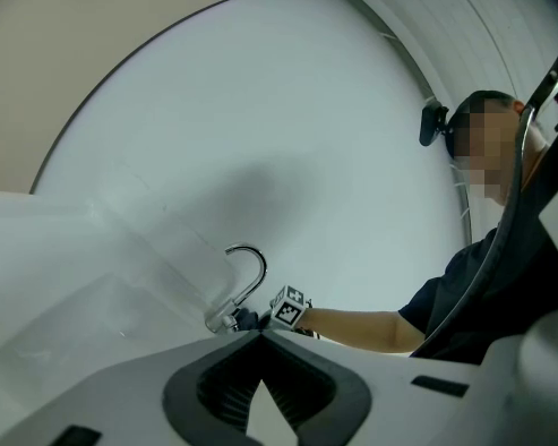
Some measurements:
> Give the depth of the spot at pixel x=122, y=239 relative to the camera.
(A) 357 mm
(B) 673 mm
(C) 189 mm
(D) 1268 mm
A
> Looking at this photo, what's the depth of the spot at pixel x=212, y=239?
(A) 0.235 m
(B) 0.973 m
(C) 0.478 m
C
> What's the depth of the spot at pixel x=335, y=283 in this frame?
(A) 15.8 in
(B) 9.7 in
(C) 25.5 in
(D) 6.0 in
C
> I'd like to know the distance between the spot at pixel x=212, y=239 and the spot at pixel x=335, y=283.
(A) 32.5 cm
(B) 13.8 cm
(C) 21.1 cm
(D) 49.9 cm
D
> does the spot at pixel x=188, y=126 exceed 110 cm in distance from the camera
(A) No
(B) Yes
A
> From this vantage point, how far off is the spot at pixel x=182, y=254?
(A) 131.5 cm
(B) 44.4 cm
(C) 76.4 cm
B
